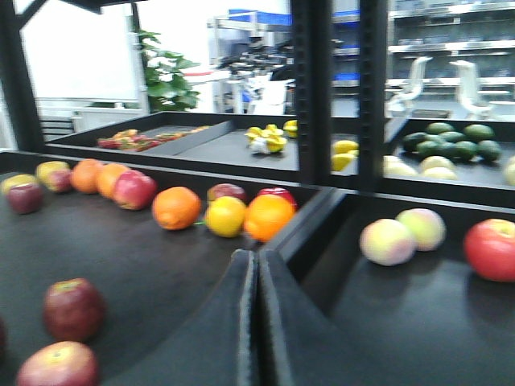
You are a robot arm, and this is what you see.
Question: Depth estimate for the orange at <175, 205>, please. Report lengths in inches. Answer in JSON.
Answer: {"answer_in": 32.1}

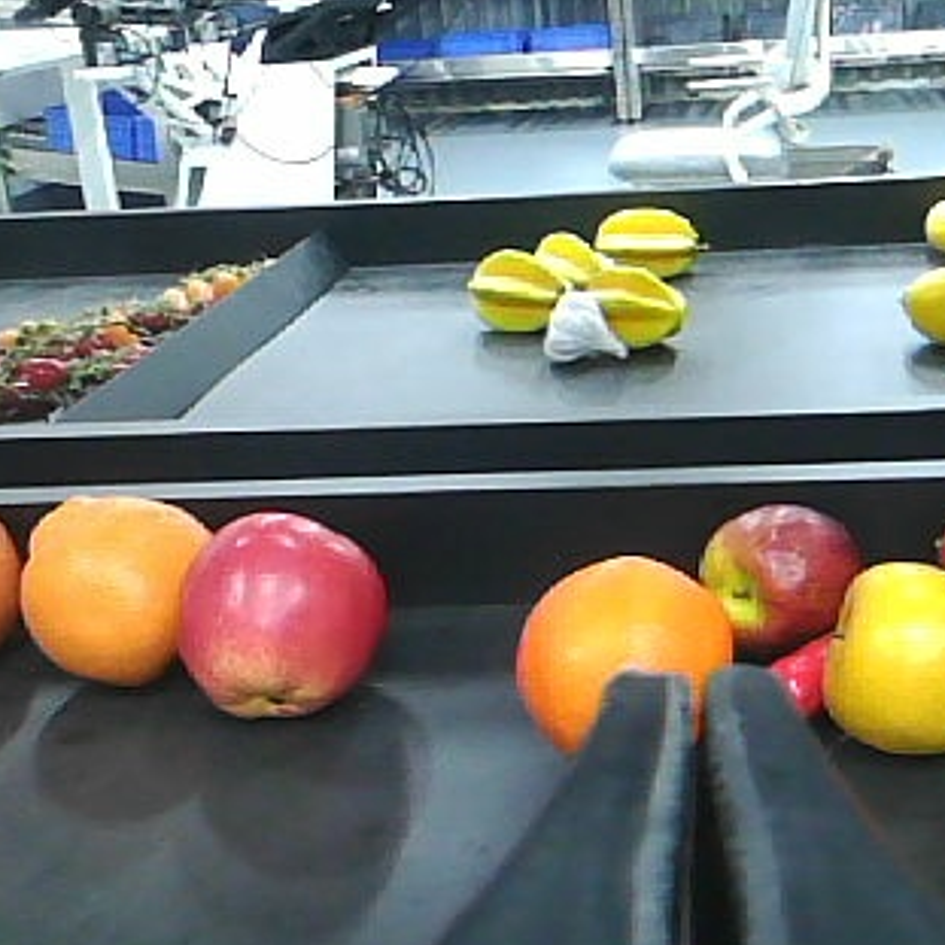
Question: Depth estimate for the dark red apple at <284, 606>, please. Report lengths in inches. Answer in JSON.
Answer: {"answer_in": 27.1}

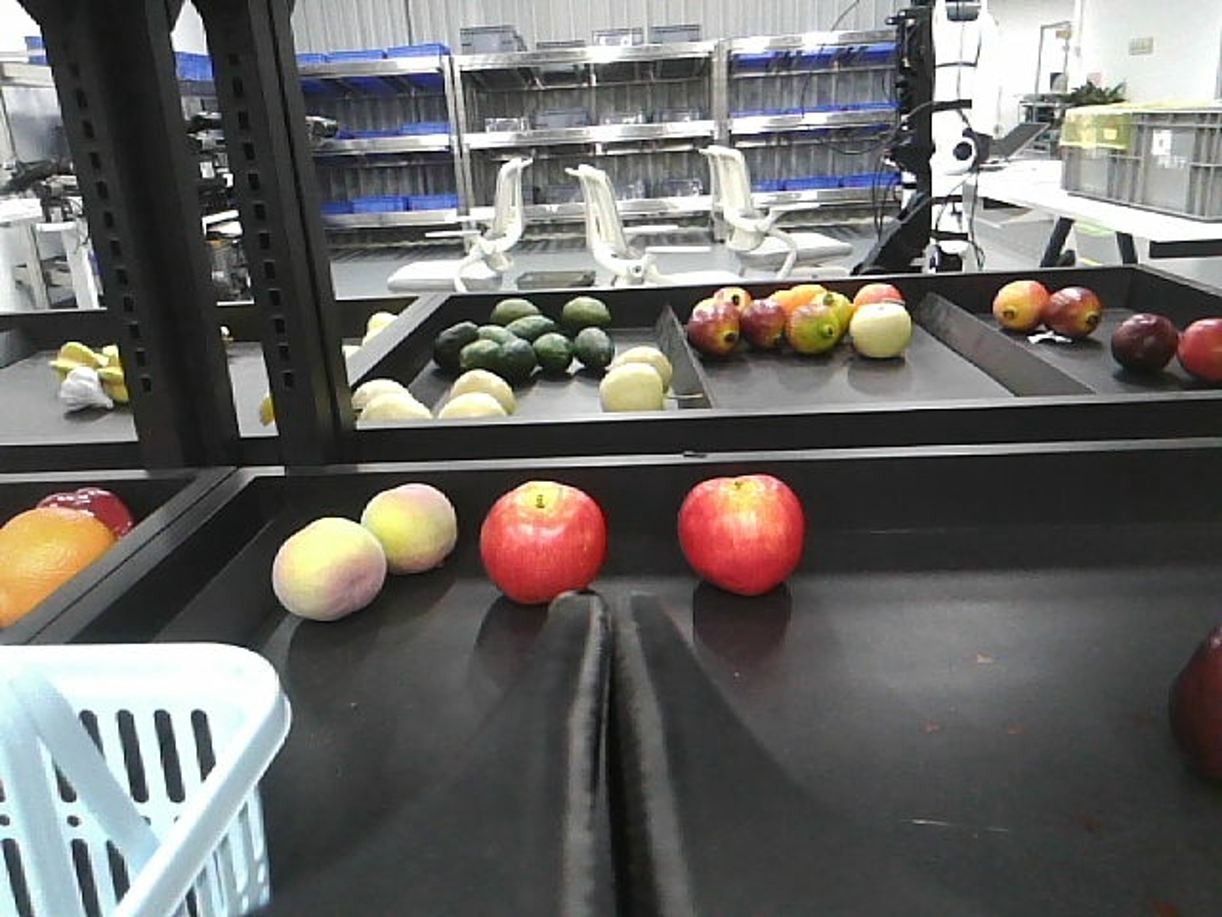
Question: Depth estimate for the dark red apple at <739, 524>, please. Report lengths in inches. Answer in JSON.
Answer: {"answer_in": 27.6}

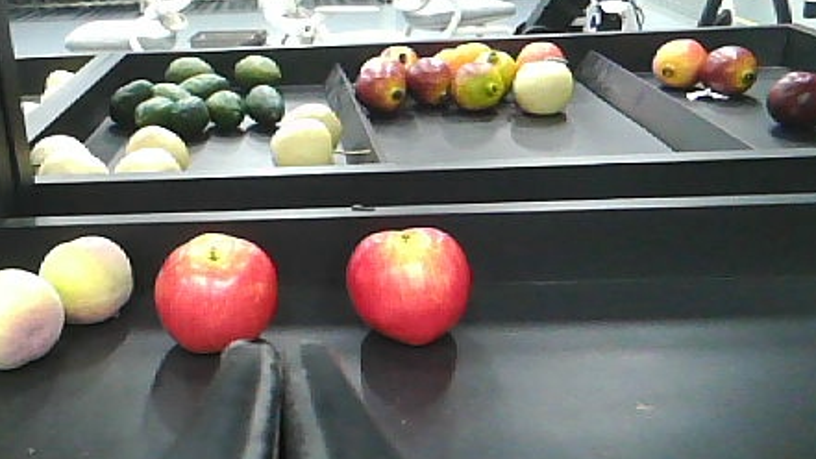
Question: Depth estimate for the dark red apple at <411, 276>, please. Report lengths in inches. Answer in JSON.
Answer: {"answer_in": 27.5}

